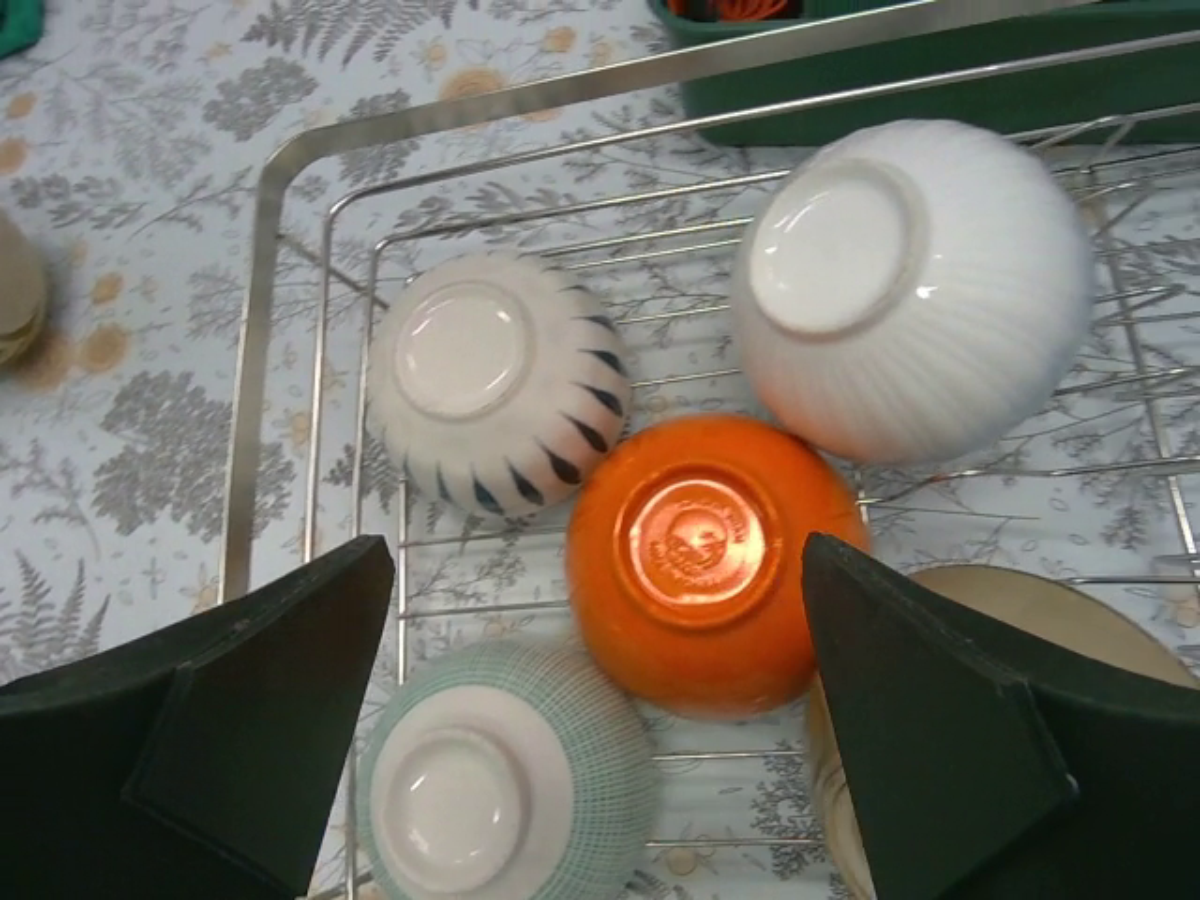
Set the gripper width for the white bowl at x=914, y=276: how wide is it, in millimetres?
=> ~106 millimetres
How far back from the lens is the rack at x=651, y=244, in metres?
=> ~0.36 metres
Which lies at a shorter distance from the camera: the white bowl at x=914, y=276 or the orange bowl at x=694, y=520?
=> The white bowl
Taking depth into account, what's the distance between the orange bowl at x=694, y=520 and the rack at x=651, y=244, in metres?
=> ~0.17 metres
